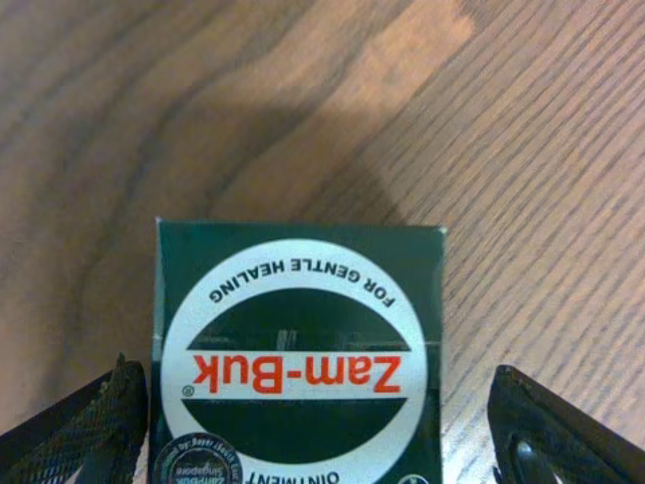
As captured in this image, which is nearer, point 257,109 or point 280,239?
point 280,239

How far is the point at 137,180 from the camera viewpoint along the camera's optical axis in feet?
0.378

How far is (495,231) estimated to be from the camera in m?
0.123

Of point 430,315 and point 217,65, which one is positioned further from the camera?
point 217,65

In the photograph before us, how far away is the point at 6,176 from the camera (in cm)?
11.2

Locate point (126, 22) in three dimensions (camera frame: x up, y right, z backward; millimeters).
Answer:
(61, -54, -118)

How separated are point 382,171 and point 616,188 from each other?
0.227ft

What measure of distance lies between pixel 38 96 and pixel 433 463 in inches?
5.12

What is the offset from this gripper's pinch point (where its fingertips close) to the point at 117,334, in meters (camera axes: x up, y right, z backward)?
(0.011, -0.051, -0.017)

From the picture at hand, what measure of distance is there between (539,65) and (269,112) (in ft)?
0.264

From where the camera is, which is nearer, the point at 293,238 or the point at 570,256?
the point at 293,238

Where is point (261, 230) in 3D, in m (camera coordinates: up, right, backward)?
(0.002, -0.011, -0.079)

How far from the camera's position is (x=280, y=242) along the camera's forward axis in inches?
3.12

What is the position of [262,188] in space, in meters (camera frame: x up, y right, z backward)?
(0.014, -0.016, -0.118)

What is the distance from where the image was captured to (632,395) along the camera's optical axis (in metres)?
0.122

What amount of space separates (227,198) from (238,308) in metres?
0.047

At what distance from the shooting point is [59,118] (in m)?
0.115

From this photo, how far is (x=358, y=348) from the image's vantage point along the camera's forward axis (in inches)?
3.12

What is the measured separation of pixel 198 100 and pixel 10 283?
68 millimetres

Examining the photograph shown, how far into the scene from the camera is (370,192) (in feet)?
0.395

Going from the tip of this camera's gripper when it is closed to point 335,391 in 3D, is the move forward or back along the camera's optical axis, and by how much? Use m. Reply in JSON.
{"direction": "back", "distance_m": 0.017}

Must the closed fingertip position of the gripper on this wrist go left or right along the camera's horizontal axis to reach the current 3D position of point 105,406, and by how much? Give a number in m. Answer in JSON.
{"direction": "left", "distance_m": 0.037}

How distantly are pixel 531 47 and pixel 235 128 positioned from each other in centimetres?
9.0

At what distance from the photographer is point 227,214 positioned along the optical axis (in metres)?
0.116

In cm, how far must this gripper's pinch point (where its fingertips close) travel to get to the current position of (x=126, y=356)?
5.2
